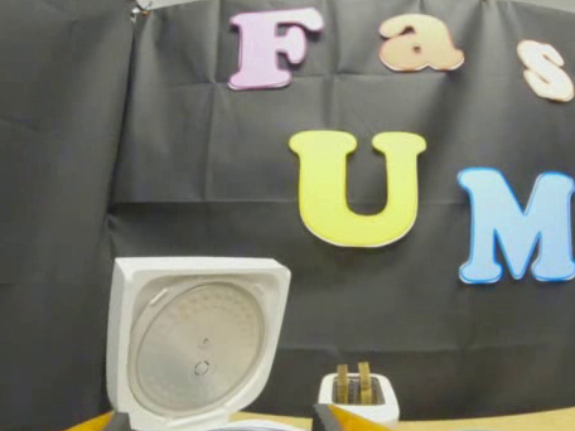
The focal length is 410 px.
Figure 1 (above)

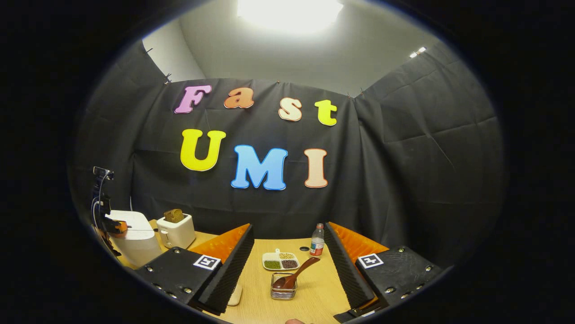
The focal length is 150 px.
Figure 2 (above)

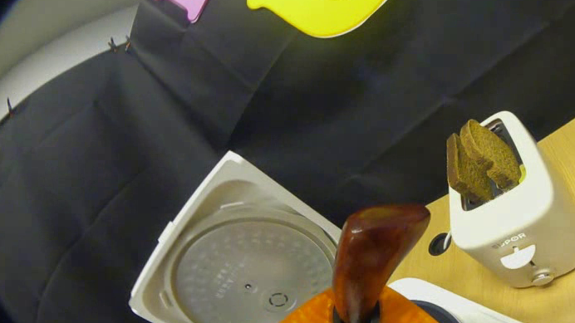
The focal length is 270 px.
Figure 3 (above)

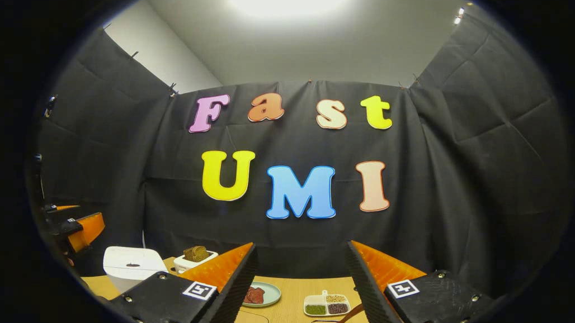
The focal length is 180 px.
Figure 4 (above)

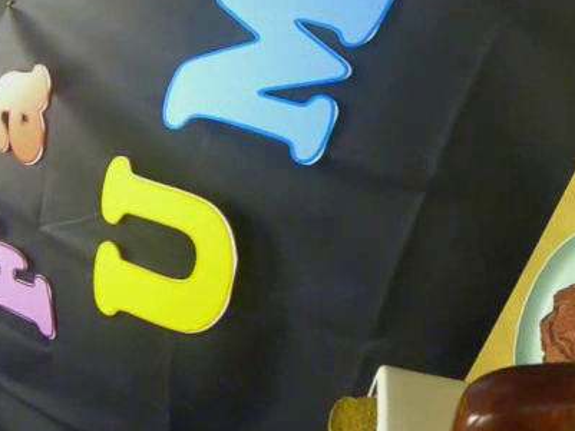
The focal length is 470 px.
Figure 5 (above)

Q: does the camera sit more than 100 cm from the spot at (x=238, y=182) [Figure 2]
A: nope
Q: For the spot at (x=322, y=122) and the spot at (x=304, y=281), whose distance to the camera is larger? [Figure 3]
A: spot at (x=322, y=122)
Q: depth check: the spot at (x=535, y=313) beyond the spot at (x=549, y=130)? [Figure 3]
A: nope
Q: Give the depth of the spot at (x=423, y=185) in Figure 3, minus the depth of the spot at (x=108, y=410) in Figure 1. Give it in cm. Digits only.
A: -33.4
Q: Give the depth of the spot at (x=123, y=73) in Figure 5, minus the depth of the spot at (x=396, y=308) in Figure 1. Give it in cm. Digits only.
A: -18.1
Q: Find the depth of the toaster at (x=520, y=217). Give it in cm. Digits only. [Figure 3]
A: 16.1
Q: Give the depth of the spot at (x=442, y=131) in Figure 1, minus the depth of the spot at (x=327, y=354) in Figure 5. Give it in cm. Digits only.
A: 25.8
